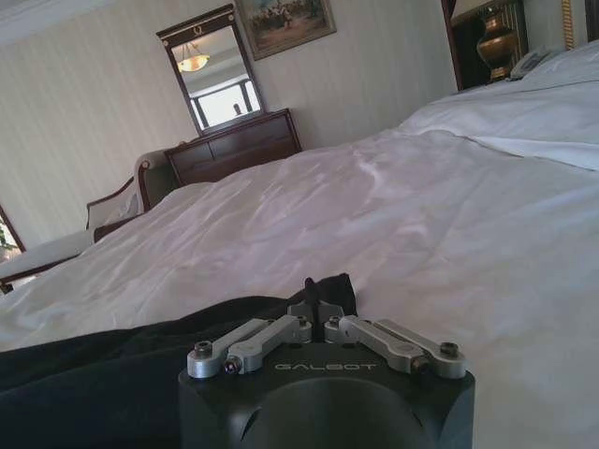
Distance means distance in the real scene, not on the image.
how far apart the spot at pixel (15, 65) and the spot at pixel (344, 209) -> 13.8 feet
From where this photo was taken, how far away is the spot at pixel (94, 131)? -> 11.9 feet
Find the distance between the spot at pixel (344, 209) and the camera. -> 2.2 feet
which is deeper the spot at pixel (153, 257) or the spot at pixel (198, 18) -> The spot at pixel (198, 18)
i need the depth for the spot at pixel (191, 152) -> 10.6 feet
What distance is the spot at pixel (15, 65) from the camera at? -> 11.4 feet
